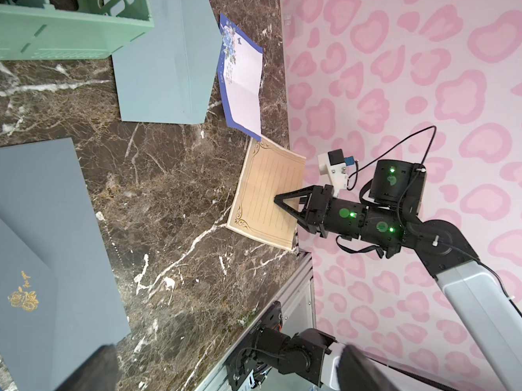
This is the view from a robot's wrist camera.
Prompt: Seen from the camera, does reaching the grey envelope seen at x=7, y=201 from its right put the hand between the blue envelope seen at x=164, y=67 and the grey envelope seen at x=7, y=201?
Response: Yes.

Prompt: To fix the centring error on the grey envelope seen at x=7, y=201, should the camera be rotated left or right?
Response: Left.

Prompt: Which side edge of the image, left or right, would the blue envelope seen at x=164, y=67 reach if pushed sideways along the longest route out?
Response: Right.

